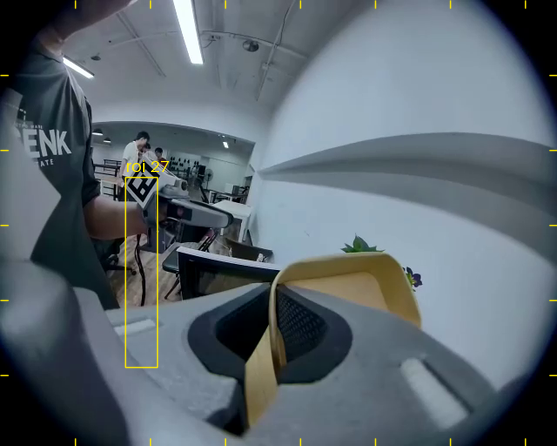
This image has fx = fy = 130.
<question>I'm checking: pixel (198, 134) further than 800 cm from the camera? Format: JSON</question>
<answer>{"answer": false}</answer>
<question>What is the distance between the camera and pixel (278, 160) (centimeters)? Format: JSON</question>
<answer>{"answer_cm": 135.5}</answer>
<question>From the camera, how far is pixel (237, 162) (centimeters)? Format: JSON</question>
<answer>{"answer_cm": 413.4}</answer>
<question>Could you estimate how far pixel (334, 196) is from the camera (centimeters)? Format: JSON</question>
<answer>{"answer_cm": 72.3}</answer>
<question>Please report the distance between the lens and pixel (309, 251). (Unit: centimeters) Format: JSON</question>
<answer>{"answer_cm": 85.6}</answer>
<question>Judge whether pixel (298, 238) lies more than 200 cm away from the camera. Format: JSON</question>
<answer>{"answer": false}</answer>
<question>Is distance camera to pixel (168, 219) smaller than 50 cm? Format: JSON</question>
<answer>{"answer": true}</answer>
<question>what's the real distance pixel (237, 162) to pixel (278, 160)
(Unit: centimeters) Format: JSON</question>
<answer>{"answer_cm": 335.4}</answer>
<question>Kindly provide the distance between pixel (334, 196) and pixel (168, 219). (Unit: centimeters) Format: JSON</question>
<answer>{"answer_cm": 76.2}</answer>
